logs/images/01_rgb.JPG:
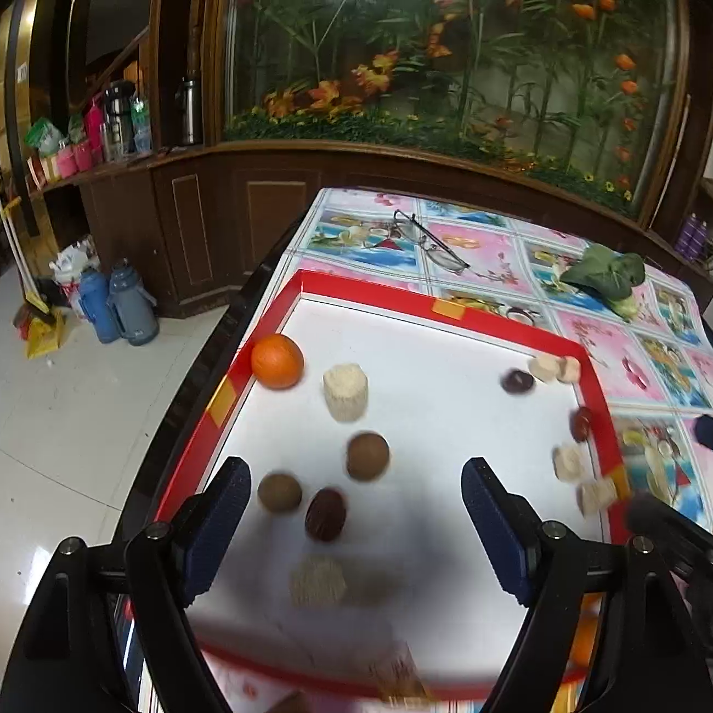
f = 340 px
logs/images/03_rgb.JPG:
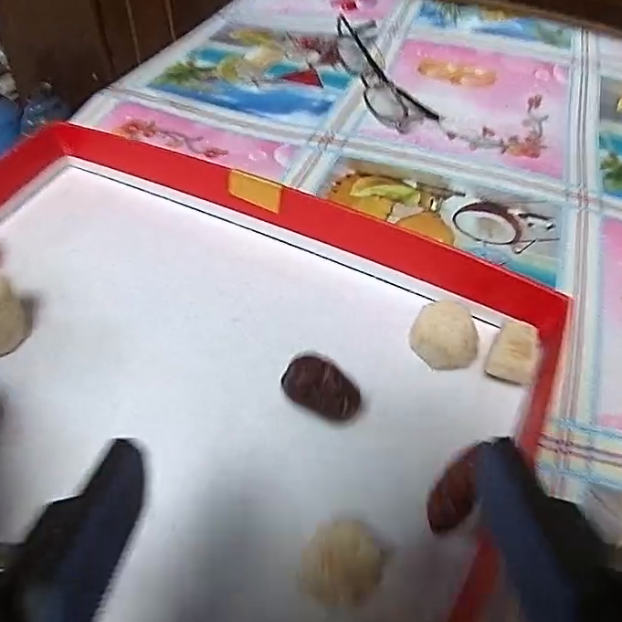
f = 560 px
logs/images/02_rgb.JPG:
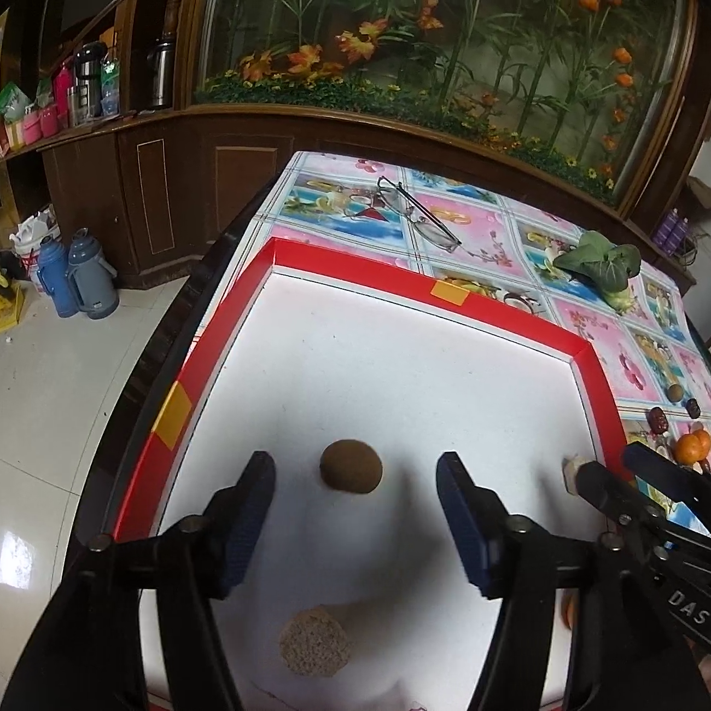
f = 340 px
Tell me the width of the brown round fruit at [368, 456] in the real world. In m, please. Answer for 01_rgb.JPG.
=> 0.022
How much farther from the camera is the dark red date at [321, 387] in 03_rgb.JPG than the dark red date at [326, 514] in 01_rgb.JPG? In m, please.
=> 0.030
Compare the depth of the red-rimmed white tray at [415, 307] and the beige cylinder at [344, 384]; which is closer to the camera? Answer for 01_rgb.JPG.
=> beige cylinder
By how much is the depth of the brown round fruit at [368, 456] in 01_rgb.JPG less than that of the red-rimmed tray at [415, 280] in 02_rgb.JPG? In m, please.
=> 0.046
